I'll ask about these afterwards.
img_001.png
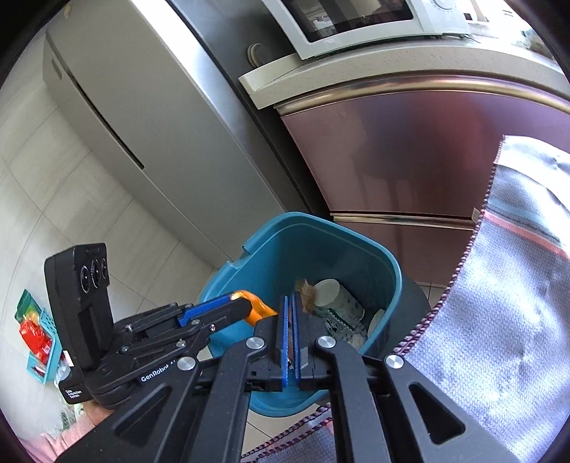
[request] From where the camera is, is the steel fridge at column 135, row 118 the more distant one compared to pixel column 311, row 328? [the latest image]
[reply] yep
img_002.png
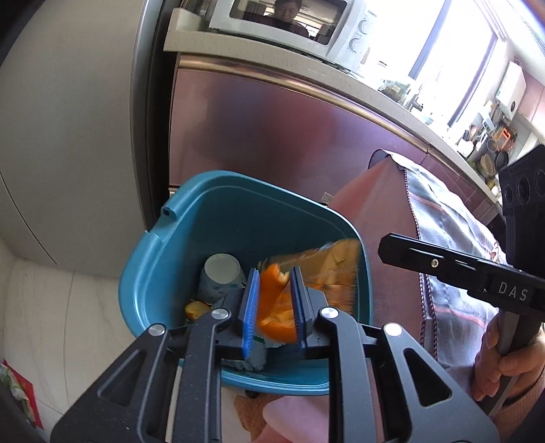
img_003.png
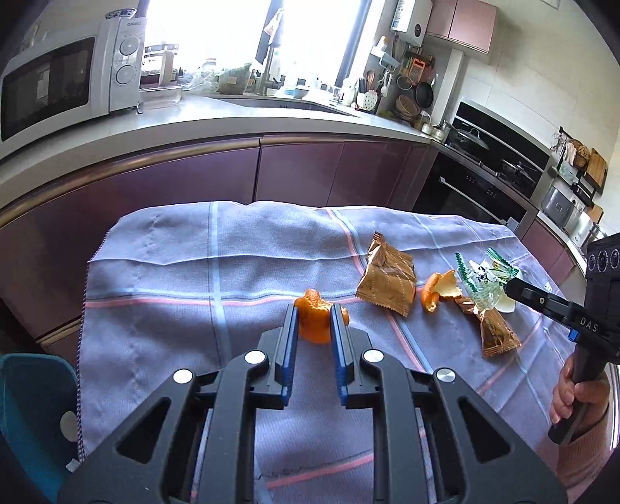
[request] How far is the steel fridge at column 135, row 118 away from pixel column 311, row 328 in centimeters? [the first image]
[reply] 64.8 cm
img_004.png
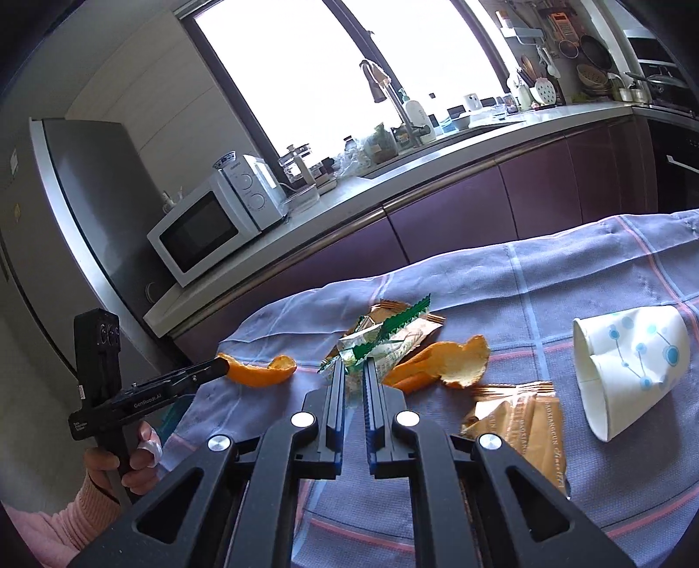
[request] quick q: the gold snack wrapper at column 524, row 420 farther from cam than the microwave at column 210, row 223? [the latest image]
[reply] nope
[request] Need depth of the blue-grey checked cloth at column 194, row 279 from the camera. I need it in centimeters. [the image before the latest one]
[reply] 19.0 cm
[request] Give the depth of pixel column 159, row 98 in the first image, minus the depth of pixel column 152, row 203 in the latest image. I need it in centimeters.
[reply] -53.5 cm
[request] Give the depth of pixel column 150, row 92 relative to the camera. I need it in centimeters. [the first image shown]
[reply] 32.6 cm
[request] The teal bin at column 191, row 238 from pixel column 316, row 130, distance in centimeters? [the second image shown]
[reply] 34.6 cm
